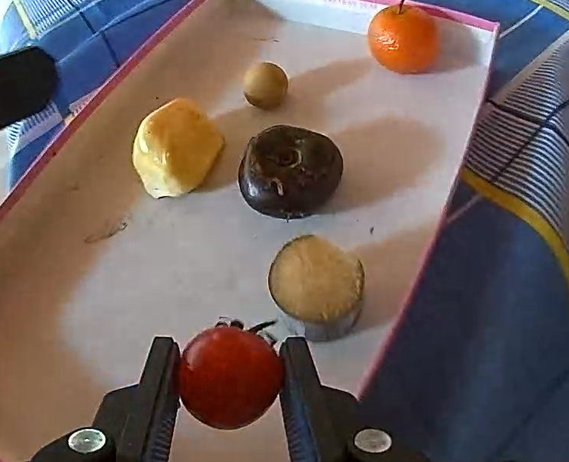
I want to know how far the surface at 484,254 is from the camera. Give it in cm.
It's 17.7 cm away.
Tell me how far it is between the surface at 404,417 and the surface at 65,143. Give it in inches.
I get 8.2 in.
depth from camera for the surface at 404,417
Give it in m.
The camera is 0.154 m from the surface at 404,417.
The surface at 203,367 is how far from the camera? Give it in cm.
10.4 cm from the camera.
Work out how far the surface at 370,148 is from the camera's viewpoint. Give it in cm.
Roughly 22.5 cm from the viewpoint.
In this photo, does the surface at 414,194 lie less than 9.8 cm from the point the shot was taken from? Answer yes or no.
No
